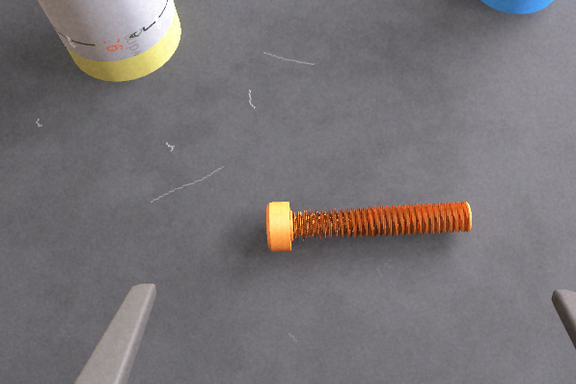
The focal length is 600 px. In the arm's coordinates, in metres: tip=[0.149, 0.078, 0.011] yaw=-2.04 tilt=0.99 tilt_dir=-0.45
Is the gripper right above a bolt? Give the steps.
Bolt: at (364, 222)
Spot straight below the gripper: (340, 366)
Offset right in the image: about 0.008 m
Offset up in the image: about 0.050 m
Image right, in the arm's axes = (cos(yaw), sin(yaw)) = (cos(-2.04), sin(-2.04)) = (-0.452, -0.892)
Image up, in the arm's axes = (-sin(yaw), cos(yaw)) = (0.892, -0.452)
Move = offset right * image right + offset up * image up = 0.008 * (-0.452, -0.892) + 0.050 * (0.892, -0.452) = (0.041, -0.030) m
Goal = tip + move = (0.149, 0.078) + (0.041, -0.030) = (0.190, 0.048) m
Distance to move = sqrt(0.041^2 + (-0.030)^2) = 0.051 m
Lined up (within 0.02 m)? 0.051 >= 0.02, so no
